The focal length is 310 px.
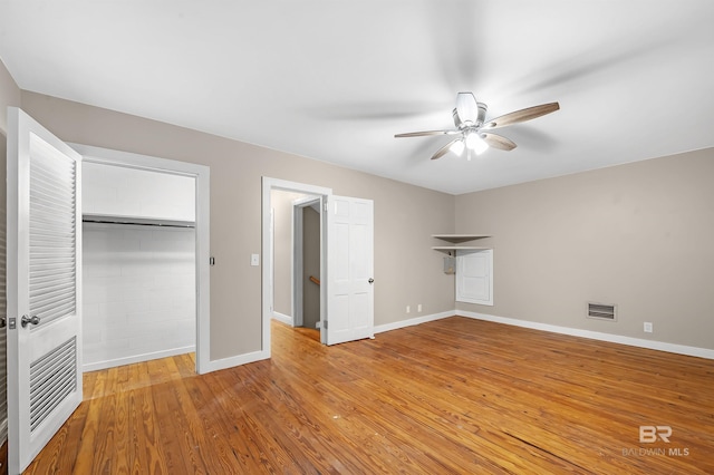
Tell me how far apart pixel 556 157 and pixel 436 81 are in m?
2.73

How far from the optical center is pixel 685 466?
186 centimetres

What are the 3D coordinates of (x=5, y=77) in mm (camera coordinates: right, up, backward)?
(-2447, 1113, -2141)

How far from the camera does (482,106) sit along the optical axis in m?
2.62

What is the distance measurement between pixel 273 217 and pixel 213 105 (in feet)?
11.0

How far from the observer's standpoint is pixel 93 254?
133 inches

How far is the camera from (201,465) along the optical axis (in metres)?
1.86

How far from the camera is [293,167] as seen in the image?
408 cm

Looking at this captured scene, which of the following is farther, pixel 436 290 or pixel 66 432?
pixel 436 290

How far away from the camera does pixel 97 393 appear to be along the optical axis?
281 centimetres

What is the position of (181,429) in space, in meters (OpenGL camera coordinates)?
(-1.28, -1.40, -2.24)

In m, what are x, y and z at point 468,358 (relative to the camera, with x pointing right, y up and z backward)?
(1.37, -1.49, -3.80)

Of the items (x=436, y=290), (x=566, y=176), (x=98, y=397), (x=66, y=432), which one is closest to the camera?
(x=66, y=432)

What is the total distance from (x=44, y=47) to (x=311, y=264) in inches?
161

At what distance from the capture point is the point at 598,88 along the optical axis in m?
2.41

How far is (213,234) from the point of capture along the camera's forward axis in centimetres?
339

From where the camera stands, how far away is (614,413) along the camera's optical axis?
2482 mm

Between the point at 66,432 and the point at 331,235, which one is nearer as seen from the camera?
the point at 66,432

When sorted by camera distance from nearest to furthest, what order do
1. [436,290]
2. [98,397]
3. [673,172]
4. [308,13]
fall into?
1. [308,13]
2. [98,397]
3. [673,172]
4. [436,290]

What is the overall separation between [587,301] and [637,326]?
0.63m

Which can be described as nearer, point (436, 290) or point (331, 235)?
point (331, 235)

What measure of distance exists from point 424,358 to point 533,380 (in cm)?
117

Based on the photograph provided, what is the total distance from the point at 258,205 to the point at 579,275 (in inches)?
194
